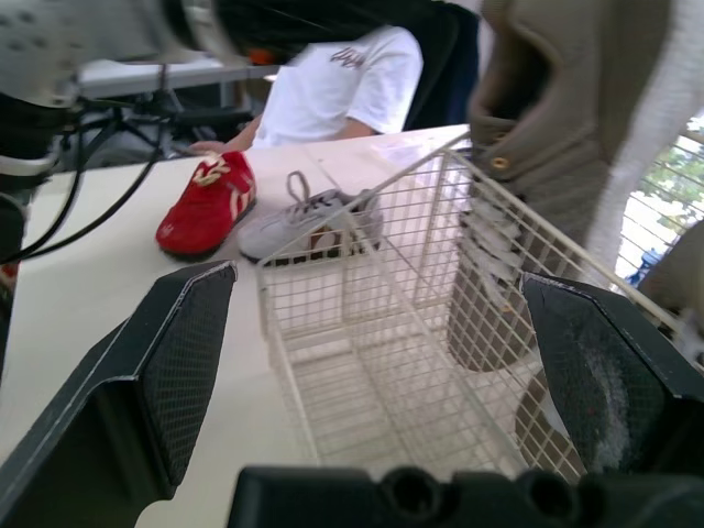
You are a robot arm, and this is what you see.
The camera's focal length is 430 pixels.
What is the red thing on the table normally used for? It is a shoe, worn to cover and protect a foot.
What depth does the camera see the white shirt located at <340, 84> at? around 93.1 centimetres
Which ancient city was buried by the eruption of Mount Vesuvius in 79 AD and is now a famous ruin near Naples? Pompeii
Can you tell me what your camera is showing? Between two black gripper fingers, I see a wire basket and some shoes on a white table, with a person in a white shirt behind it.
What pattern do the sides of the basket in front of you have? A wire grid
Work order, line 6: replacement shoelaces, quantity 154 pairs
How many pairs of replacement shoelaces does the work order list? The work order lists 154 pairs of replacement shoelaces.
